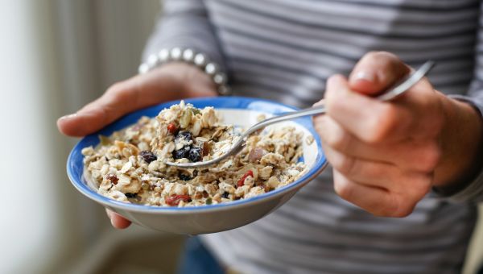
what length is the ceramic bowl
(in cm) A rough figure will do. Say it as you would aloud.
sixteen centimetres
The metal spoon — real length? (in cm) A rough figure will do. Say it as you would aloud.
sixteen centimetres
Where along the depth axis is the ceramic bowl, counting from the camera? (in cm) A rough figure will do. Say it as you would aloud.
forty-seven centimetres
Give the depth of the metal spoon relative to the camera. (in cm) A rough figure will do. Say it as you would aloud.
forty-six centimetres
